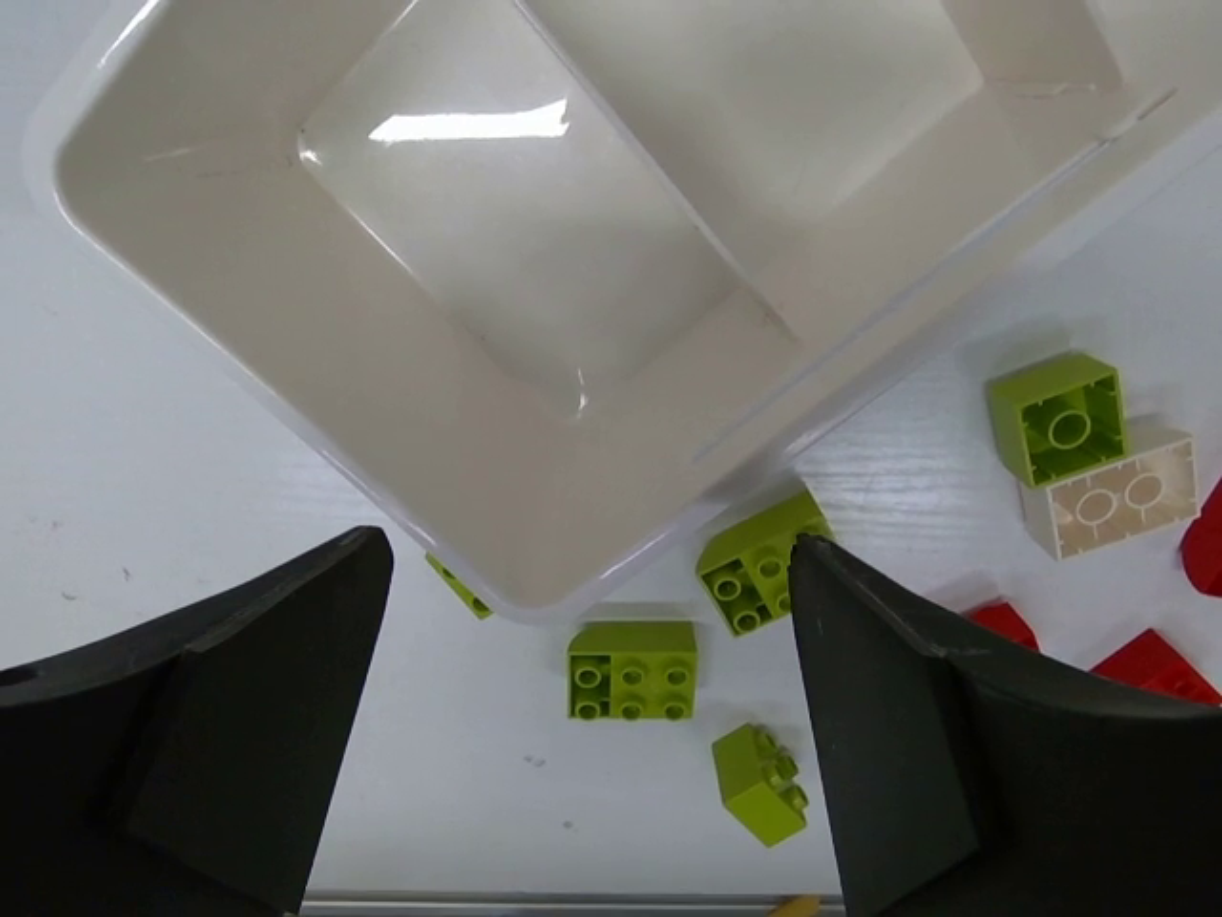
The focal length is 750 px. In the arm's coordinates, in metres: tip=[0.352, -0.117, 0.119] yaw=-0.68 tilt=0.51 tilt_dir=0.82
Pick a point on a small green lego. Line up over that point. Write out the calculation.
Small green lego: pixel (631, 667)
Going straight down, the gripper lands at: (581, 398)
Offset right in the picture ≈ 0.017 m
Offset up in the picture ≈ -0.094 m
Picture right, in the arm's axes = (cos(yaw), sin(yaw)) = (cos(-0.68), sin(-0.68)) = (0.778, -0.629)
Picture up, in the arm's axes = (-sin(yaw), cos(yaw)) = (0.629, 0.778)
Move = offset right × picture right + offset up × picture up = 0.017 × (0.778, -0.629) + (-0.094) × (0.629, 0.778) = (-0.046, -0.084) m
Target = tip + move = (0.352, -0.117) + (-0.046, -0.084) = (0.306, -0.201) m
Distance to move = √((-0.046)² + (-0.084)²) = 0.096 m
Already lined up (within 0.02 m)? 0.096 ≥ 0.02, so no
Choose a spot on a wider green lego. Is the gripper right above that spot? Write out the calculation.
Wider green lego: pixel (1058, 409)
Going straight down, the gripper lands at: (581, 398)
Offset right in the picture ≈ 0.149 m
Offset up in the picture ≈ 0.002 m
Picture right, in the arm's axes = (cos(yaw), sin(yaw)) = (cos(-0.68), sin(-0.68)) = (0.778, -0.629)
Picture up, in the arm's axes = (-sin(yaw), cos(yaw)) = (0.629, 0.778)
Move = offset right × picture right + offset up × picture up = 0.149 × (0.778, -0.629) + 0.002 × (0.629, 0.778) = (0.117, -0.092) m
Target = tip + move = (0.352, -0.117) + (0.117, -0.092) = (0.469, -0.209) m
Distance to move = √(0.117² + (-0.092)²) = 0.149 m
Lined up (within 0.02 m)? 0.149 ≥ 0.02, so no
